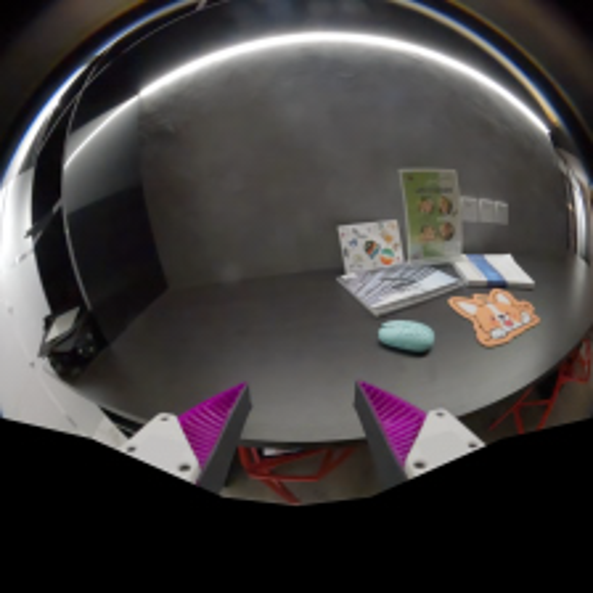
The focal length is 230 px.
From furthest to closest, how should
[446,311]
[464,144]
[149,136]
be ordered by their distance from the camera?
[149,136] > [464,144] > [446,311]

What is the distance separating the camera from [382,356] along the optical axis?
0.371 meters

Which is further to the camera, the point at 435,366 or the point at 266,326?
the point at 266,326

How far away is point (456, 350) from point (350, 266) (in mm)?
431

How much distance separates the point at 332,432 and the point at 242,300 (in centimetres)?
48.6

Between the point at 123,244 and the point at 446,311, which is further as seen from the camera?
the point at 123,244

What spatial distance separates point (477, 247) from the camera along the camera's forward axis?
68.9cm

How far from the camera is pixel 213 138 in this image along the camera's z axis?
2.006ft

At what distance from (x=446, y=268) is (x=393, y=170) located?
1.182 ft

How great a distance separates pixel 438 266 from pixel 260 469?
30.69 inches

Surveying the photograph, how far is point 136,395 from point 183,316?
32.3 cm

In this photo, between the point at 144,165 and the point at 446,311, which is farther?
the point at 144,165

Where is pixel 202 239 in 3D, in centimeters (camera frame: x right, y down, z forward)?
(-34.0, -20.3, 77.1)

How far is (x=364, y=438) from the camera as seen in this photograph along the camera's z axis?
0.786 ft

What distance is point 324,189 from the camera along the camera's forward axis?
67.3 cm

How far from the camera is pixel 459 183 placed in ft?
1.972

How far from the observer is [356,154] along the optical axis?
24.17 inches

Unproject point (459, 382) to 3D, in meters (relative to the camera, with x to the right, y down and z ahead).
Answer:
(0.251, 0.134, 0.272)

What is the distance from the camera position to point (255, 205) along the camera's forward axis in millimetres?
709

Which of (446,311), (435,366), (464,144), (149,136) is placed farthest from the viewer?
(149,136)

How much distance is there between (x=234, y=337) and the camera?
1.629 feet

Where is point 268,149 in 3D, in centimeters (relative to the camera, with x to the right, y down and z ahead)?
(-9.0, -46.4, 62.6)

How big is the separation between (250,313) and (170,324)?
24.8 cm
